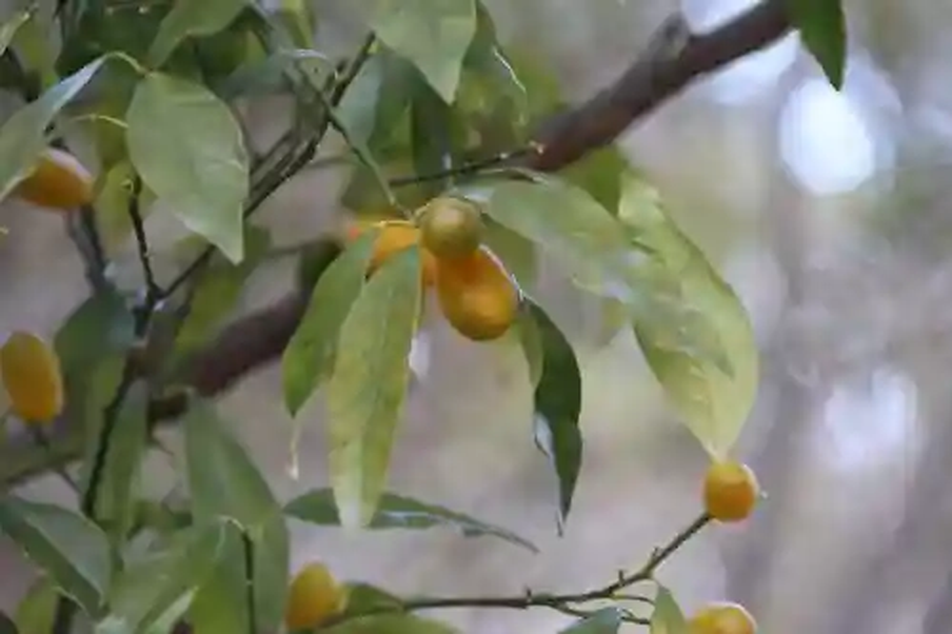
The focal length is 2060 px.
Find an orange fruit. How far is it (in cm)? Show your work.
Location: (476, 296)
Endpoints: (456, 259), (501, 336)
Apparent size = √((501 − 456)² + (336 − 259)²) = 89 px
Actual size ≈ 2.5 cm
Distance from the camera = focal length × actual size ÷ apparent size = 2060 × 2.5 ÷ 89 = 57.9 cm
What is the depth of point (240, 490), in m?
0.623
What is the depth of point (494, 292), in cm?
57.2
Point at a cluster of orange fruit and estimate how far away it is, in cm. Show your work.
Location: (454, 265)
Endpoints: (391, 219), (511, 324)
Apparent size = √((511 − 391)² + (324 − 219)²) = 159 px
Actual size ≈ 4.4 cm
Distance from the camera = focal length × actual size ÷ apparent size = 2060 × 4.4 ÷ 159 = 57.0 cm
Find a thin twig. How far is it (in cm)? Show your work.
Location: (574, 598)
Endpoints: (406, 610), (707, 522)
Apparent size = √((707 − 406)² + (610 − 522)²) = 314 px
Actual size ≈ 10.1 cm
Distance from the camera = focal length × actual size ÷ apparent size = 2060 × 10.1 ÷ 314 = 66.3 cm
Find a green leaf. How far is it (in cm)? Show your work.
Location: (372, 385)
Endpoints: (345, 526), (398, 254)
Apparent size = √((398 − 345)² + (526 − 254)²) = 277 px
Actual size ≈ 7.2 cm
Distance from the camera = focal length × actual size ÷ apparent size = 2060 × 7.2 ÷ 277 = 53.5 cm
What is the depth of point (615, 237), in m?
0.547
